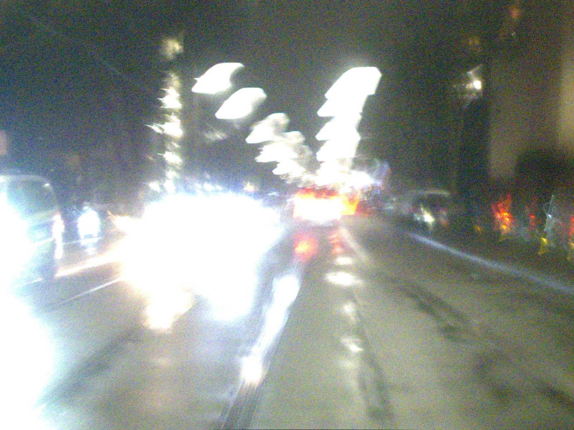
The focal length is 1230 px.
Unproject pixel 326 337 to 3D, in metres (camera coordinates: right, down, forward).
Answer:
(0.40, 1.24, 12.53)

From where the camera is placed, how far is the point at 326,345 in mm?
11858

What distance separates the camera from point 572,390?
948cm

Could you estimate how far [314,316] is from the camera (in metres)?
14.3

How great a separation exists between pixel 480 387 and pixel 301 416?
176 cm

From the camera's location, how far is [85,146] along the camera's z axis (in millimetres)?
51694

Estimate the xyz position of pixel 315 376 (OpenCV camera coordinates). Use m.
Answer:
(0.23, 1.29, 9.90)

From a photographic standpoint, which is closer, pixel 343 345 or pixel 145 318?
pixel 343 345

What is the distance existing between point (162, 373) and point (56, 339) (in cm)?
281

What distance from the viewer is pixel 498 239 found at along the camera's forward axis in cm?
3804

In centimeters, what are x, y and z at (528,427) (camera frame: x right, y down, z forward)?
(152, 133, 770)

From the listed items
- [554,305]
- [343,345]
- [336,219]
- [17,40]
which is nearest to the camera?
[343,345]

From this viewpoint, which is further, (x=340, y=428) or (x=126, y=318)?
(x=126, y=318)

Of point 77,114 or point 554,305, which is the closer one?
point 554,305

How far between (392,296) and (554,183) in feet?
62.4

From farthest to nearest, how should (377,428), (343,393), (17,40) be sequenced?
(17,40), (343,393), (377,428)

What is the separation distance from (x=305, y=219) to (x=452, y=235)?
10153 mm

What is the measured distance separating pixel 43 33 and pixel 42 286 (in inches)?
597

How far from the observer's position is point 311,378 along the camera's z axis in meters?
9.77

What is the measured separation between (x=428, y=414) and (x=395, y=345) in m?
3.48

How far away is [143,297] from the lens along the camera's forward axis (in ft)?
56.5

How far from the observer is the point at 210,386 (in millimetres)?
9279

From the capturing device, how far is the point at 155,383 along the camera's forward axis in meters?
9.48
